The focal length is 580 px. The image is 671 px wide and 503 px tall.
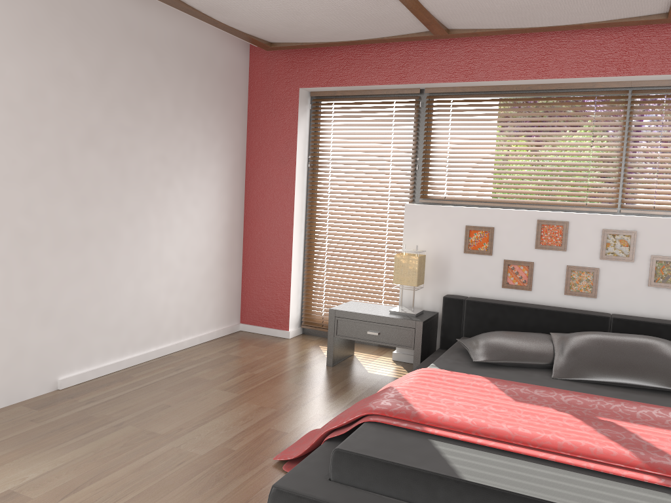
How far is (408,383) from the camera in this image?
9.40 ft

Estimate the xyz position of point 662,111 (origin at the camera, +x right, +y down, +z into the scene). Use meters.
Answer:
(2.18, -0.93, 3.86)

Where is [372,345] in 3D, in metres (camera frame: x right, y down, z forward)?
(0.31, 0.79, 4.88)

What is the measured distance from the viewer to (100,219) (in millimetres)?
3655

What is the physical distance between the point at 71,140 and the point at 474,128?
2.79 metres

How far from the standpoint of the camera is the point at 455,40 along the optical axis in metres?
4.22

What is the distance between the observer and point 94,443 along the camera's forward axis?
2781 mm

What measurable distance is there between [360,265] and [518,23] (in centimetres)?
218

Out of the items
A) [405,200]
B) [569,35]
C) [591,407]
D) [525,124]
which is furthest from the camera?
[405,200]

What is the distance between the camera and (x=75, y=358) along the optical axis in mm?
3568

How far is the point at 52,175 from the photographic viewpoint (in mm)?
3311

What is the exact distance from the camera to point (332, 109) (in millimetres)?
4924

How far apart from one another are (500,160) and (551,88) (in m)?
0.61

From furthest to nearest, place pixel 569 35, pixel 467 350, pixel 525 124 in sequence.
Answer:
1. pixel 525 124
2. pixel 569 35
3. pixel 467 350

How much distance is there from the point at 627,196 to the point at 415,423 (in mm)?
2560

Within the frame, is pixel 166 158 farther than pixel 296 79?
No

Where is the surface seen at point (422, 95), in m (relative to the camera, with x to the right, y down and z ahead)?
(0.68, -1.22, 4.56)

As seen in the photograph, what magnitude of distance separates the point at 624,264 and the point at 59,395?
3.57 meters

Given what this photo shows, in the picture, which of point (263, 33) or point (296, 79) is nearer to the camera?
point (263, 33)

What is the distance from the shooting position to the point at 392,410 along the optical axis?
7.97 ft

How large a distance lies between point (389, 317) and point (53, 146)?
2340 millimetres

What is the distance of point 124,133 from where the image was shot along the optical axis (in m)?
3.77

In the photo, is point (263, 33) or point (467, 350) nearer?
point (467, 350)
